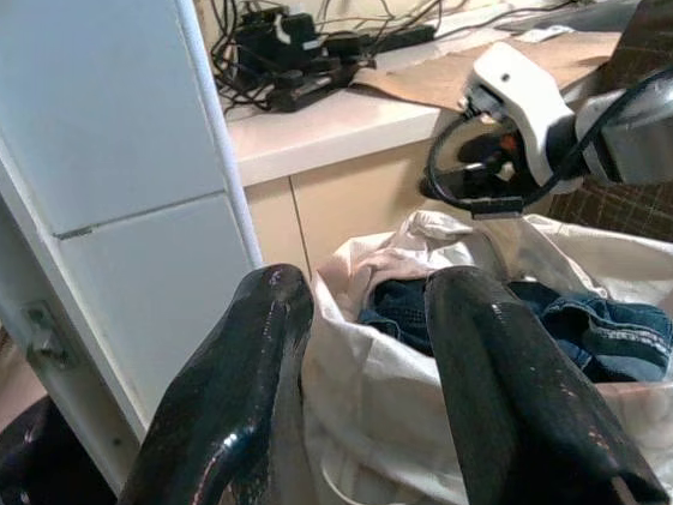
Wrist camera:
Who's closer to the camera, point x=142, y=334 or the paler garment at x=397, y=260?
Point x=142, y=334
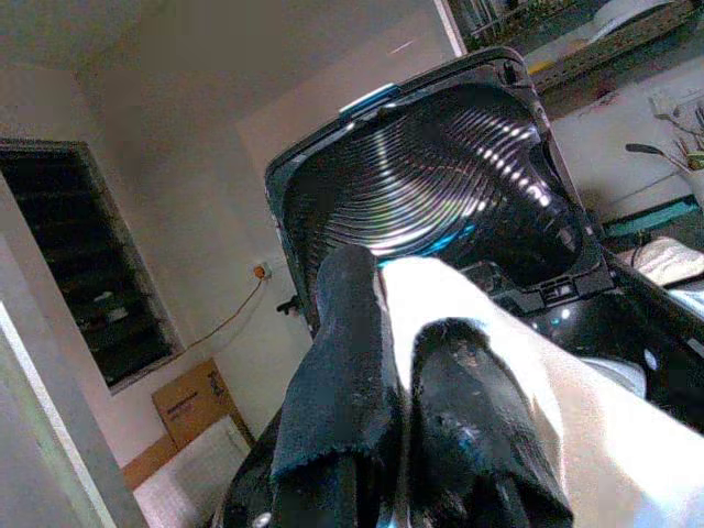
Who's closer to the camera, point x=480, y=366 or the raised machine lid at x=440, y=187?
Point x=480, y=366
